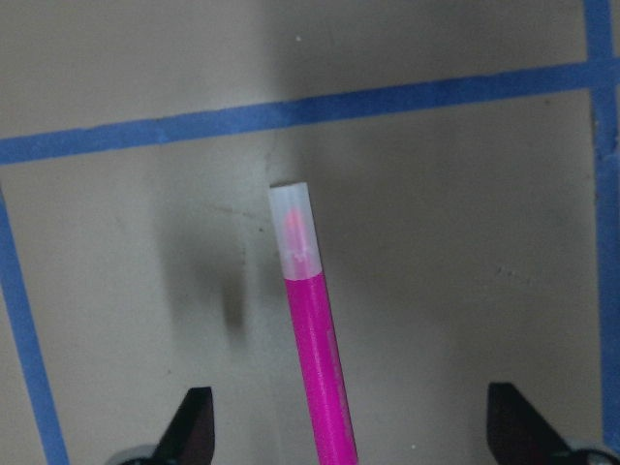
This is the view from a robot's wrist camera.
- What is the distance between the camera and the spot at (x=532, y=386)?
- Around 0.187 m.
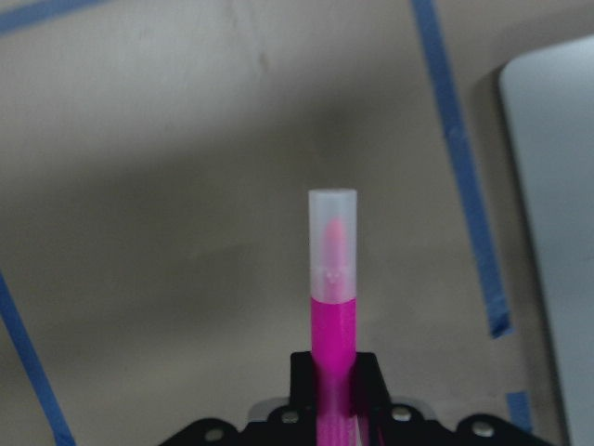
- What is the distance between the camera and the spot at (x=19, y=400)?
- Around 0.220 m.
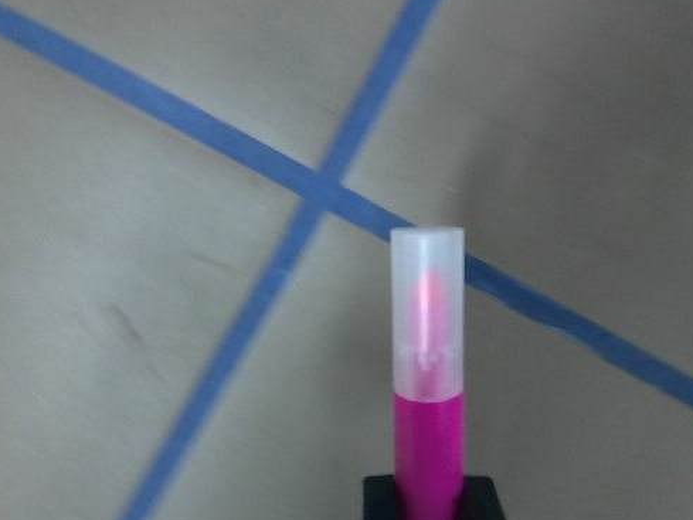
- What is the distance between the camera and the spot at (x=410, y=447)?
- Around 0.145 m.
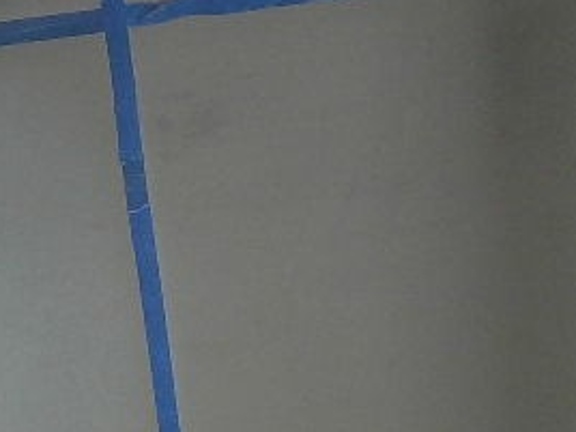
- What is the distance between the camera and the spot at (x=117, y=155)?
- Around 0.445 m.
